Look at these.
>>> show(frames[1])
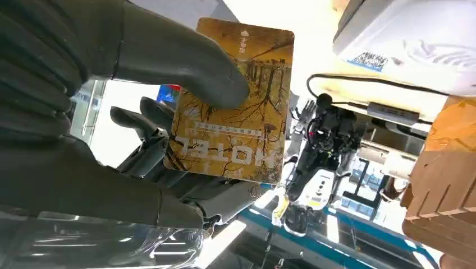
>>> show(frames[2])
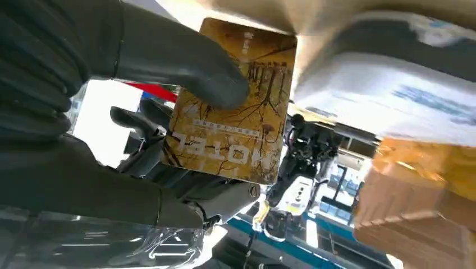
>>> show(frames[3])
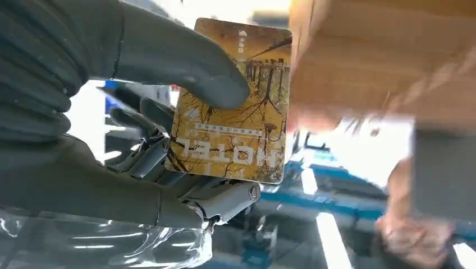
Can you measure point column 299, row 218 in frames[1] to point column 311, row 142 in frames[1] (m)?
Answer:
0.70 metres
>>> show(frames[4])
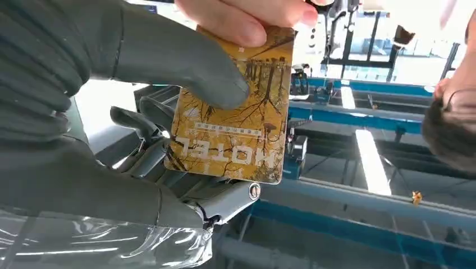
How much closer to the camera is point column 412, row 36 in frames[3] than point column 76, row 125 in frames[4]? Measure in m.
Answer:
2.71 metres
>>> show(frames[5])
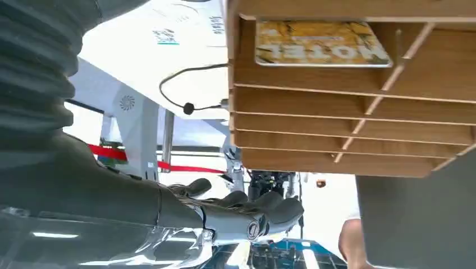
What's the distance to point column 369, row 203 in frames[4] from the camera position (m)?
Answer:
2.21 metres
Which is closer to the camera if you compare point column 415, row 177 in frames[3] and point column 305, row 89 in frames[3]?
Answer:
Point column 305, row 89 in frames[3]
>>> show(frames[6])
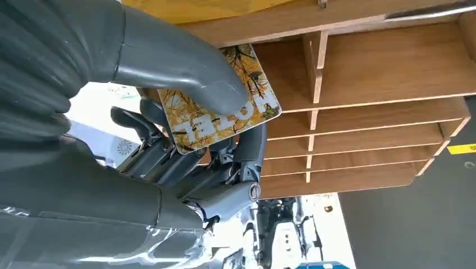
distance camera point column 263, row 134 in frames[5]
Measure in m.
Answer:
0.24 metres
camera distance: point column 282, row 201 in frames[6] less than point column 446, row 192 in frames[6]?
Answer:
No
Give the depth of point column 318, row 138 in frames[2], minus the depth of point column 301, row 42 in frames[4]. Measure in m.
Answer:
0.38 metres
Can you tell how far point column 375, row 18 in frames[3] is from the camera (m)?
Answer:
0.13 metres
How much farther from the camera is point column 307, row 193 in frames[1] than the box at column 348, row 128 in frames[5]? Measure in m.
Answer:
1.83 metres
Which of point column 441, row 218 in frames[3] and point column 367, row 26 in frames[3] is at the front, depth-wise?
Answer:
Point column 367, row 26 in frames[3]
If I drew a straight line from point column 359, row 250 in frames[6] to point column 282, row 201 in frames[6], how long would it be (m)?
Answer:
1.97 metres
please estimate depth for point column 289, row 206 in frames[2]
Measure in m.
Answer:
2.10 metres
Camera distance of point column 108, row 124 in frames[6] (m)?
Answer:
0.38 metres
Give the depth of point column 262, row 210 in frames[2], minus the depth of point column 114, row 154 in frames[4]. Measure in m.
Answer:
-0.97 metres
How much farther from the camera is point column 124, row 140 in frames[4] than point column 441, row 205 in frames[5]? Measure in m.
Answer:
3.22 metres
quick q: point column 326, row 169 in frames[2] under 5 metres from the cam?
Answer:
Yes
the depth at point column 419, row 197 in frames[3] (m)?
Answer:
0.24 metres
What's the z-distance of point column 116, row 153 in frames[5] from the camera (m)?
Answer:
1.45 metres
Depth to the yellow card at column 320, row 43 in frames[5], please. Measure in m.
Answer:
0.11 metres
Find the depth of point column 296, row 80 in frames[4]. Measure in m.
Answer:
2.04 metres
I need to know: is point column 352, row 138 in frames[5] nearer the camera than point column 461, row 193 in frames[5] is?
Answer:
Yes
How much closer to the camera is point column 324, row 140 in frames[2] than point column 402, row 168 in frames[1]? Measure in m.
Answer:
0.33 metres
